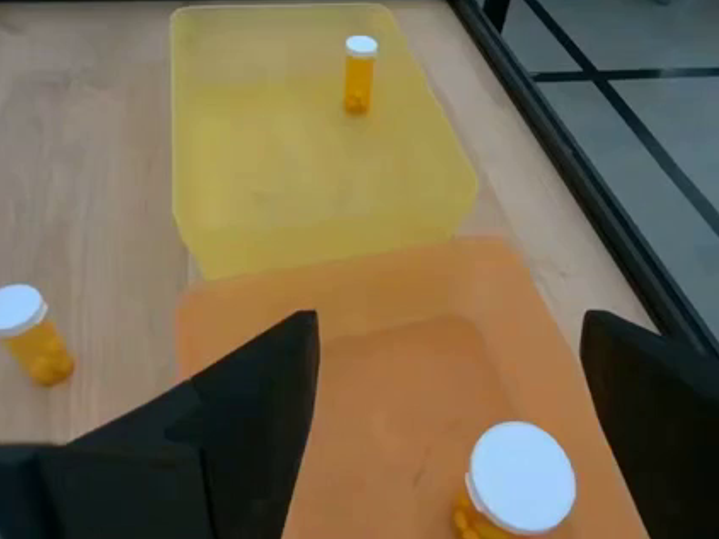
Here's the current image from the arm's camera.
**Question:** Must the jaws be moved left so they line up with the white cap at pixel (12,307)?
**Answer:** yes

**Question:** Given the gripper's current pointing direction, how far ahead of the fingertips is the white cap at pixel (12,307)?
**Answer:** 14 centimeters

